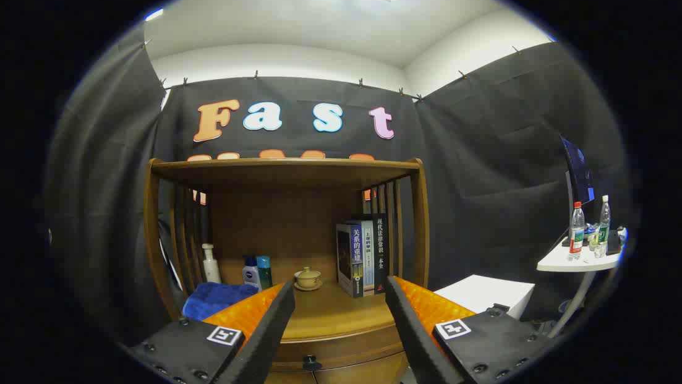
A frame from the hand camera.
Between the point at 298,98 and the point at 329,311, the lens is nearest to the point at 329,311.
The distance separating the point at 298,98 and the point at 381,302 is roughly 52.4 inches.
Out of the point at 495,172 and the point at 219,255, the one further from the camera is the point at 495,172.
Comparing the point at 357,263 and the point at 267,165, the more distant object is the point at 357,263.
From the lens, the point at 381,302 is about 18.4 inches away.
